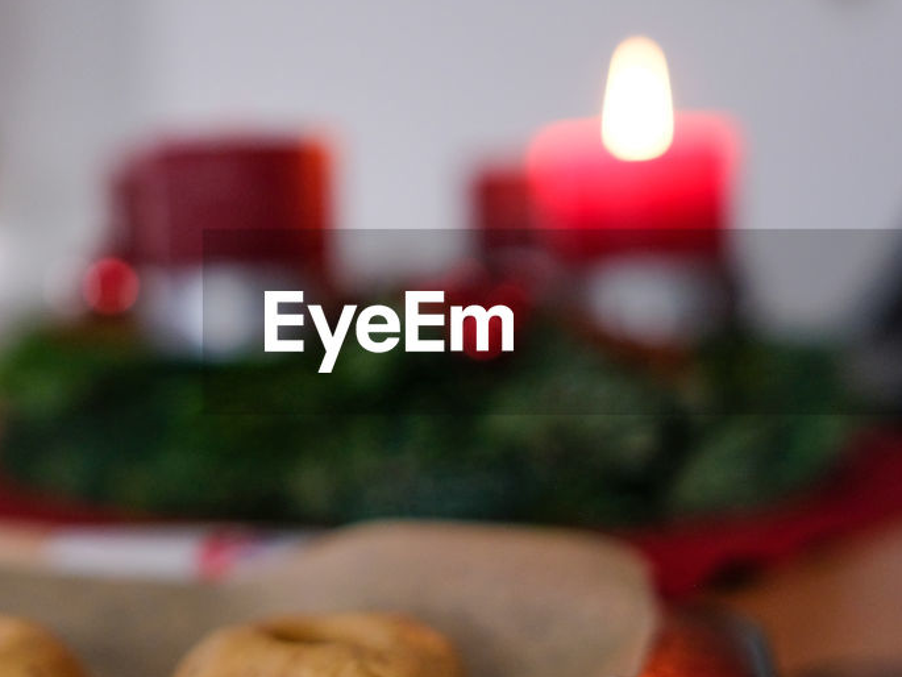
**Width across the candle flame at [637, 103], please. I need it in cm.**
About 2.0 centimeters

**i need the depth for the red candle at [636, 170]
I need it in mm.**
About 653 millimeters

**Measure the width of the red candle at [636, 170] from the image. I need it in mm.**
About 66 millimeters

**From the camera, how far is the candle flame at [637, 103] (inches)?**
About 26.3 inches

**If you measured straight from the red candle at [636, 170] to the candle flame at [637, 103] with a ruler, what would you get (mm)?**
About 27 millimeters

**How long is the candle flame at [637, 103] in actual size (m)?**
About 0.040 meters

